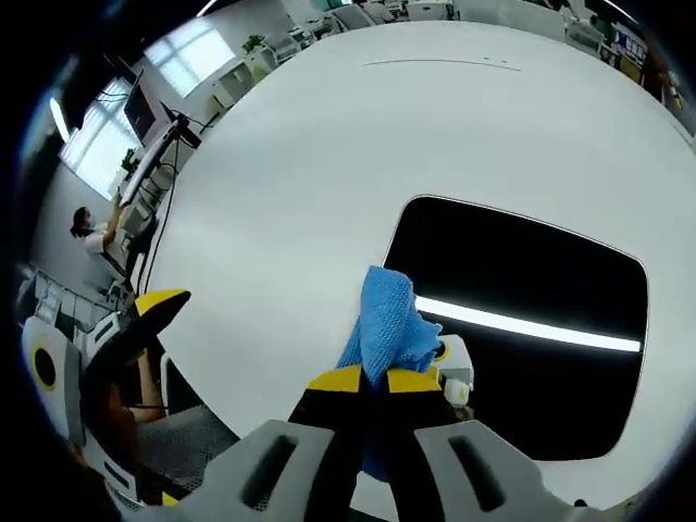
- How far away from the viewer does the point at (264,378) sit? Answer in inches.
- The point at (264,378) sits about 6.1 inches away.
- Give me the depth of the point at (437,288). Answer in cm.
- The point at (437,288) sits about 13.9 centimetres away.
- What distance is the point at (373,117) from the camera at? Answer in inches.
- 9.3 inches or so.
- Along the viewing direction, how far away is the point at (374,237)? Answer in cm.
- 17.3 centimetres, roughly.
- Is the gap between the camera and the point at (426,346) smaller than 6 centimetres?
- no
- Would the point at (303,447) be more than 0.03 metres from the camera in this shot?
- yes
